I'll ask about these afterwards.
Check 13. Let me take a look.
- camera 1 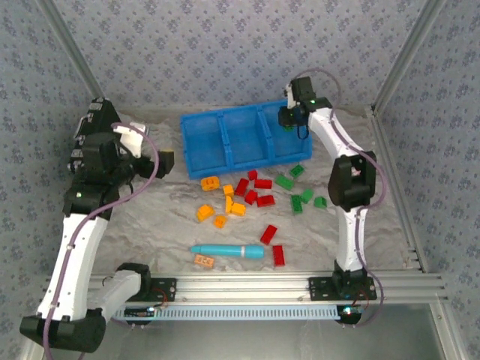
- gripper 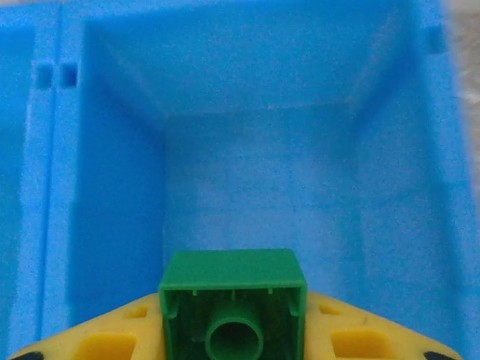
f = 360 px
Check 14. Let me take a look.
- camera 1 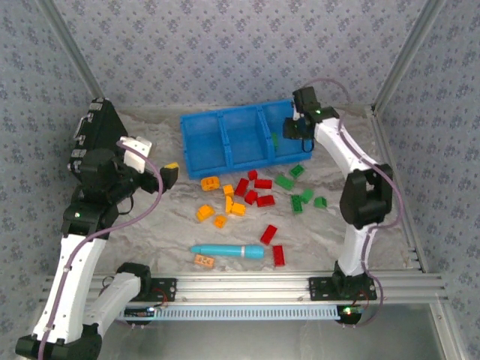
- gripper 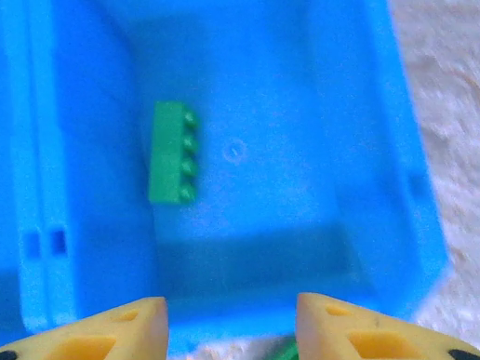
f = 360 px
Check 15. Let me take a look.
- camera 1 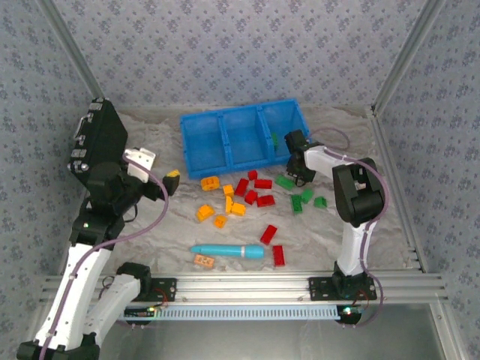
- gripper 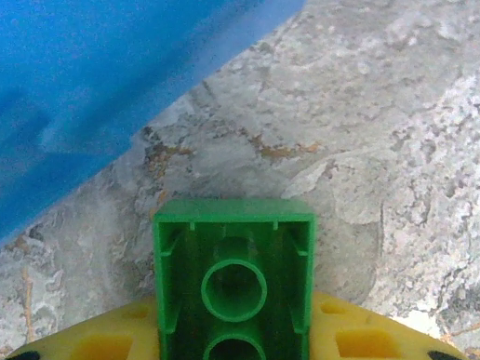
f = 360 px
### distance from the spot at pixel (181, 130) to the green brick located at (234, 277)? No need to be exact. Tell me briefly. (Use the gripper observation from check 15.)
Roughly 0.04 meters in a straight line.

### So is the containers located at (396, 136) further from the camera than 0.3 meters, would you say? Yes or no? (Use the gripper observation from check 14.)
No.

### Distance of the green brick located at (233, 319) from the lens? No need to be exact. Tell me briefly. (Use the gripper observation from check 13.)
0.08 meters.

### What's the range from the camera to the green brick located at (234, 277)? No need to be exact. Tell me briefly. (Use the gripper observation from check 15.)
I'd estimate 0.09 meters.

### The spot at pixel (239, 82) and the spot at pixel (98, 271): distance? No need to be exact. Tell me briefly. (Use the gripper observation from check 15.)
~0.06 meters

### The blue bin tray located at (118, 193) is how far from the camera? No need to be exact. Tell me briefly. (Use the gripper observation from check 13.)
Roughly 0.17 meters.

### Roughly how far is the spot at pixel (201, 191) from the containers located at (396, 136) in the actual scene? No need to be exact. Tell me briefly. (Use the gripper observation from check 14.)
The distance is about 0.14 meters.

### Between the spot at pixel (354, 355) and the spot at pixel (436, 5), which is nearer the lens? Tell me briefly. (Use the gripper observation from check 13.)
The spot at pixel (354, 355) is nearer.

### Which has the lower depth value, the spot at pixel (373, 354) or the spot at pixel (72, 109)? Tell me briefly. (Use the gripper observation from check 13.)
The nearer one is the spot at pixel (373, 354).

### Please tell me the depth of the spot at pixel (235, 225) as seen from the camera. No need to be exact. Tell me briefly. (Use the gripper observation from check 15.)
I'd say 0.09 meters.

